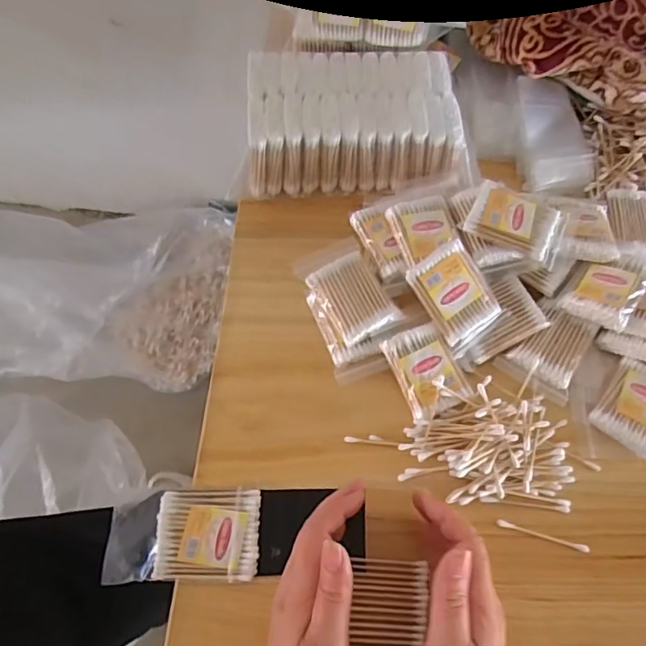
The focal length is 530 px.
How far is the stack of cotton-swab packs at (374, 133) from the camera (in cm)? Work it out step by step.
Opposite edges: (247, 125), (462, 123)
True span ≈ 21.5 cm
Span in pixels = √((462 - 247)² + (125 - 123)²) = 215 px
Distance from the camera = focal length × true span / span in pixels = 530 × 21.5 / 215 = 53.0 cm
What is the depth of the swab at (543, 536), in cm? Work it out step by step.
Opposite edges: (495, 521), (590, 551)
True span ≈ 7.7 cm
Span in pixels = √((590 - 495)² + (551 - 521)²) = 100 px
Distance from the camera = focal length × true span / span in pixels = 530 × 7.7 / 100 = 40.8 cm
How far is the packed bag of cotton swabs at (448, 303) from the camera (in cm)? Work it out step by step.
Opposite edges: (429, 254), (480, 334)
True span ≈ 8.0 cm
Span in pixels = √((480 - 429)² + (334 - 254)²) = 95 px
Distance from the camera = focal length × true span / span in pixels = 530 × 8.0 / 95 = 44.6 cm
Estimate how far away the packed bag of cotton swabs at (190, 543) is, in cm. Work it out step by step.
Opposite edges: (107, 539), (259, 534)
True span ≈ 11.2 cm
Span in pixels = √((259 - 107)² + (539 - 534)²) = 152 px
Distance from the camera = focal length × true span / span in pixels = 530 × 11.2 / 152 = 39.1 cm
